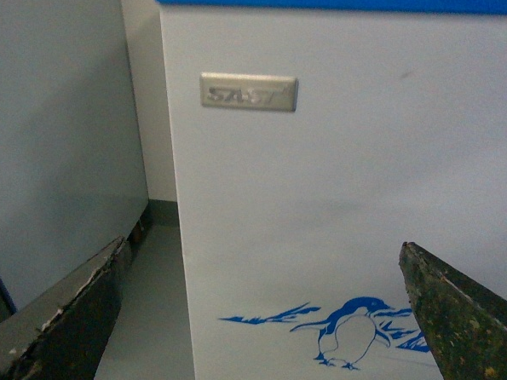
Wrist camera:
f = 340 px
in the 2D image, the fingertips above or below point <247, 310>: Above
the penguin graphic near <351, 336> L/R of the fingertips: Right
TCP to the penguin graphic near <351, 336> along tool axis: 16.2 centimetres
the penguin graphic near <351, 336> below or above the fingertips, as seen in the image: Below
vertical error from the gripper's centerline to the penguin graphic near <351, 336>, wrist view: Down by 27.1 centimetres
